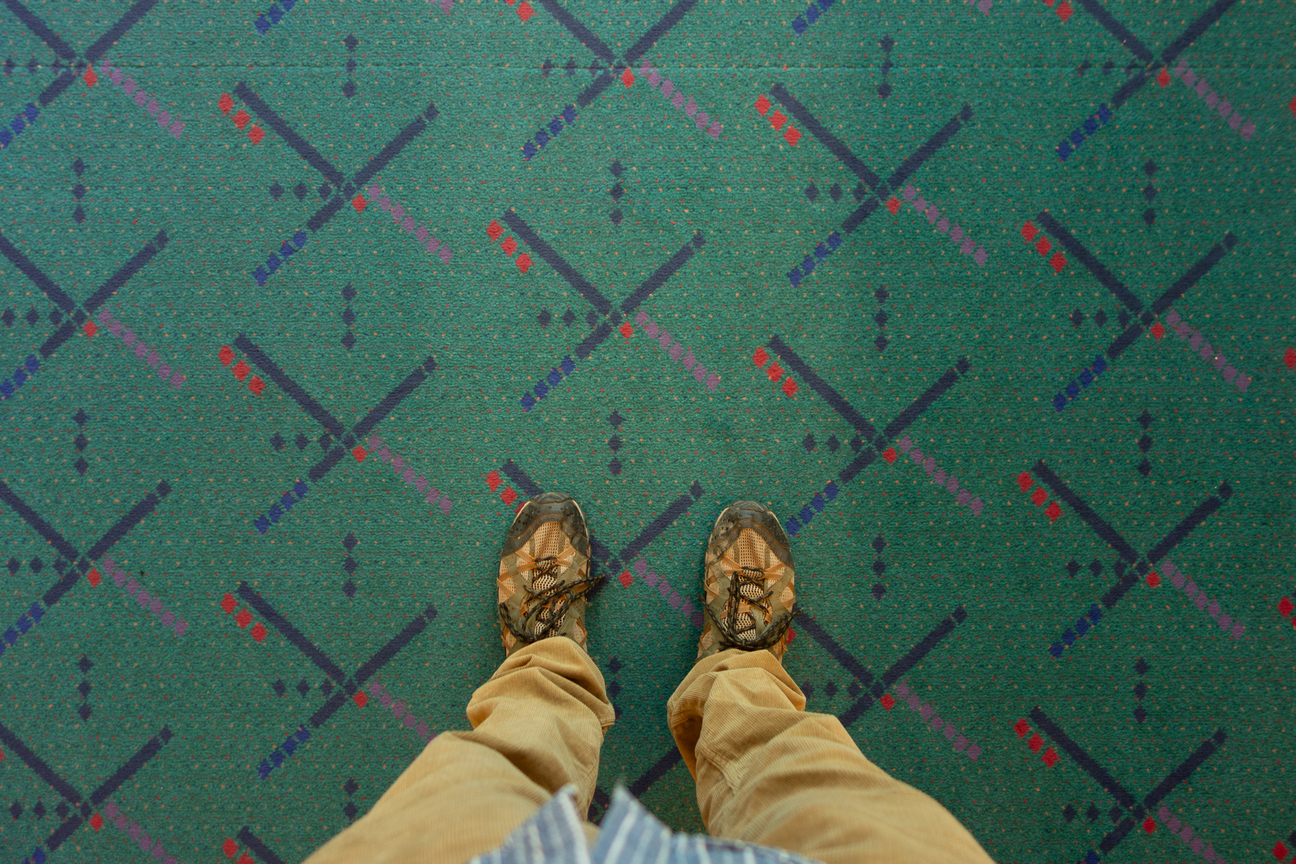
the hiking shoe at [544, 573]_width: 127 mm.
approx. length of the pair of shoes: 364 mm.
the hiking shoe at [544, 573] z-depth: 962 mm.
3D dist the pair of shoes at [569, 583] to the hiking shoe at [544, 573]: 35 mm.
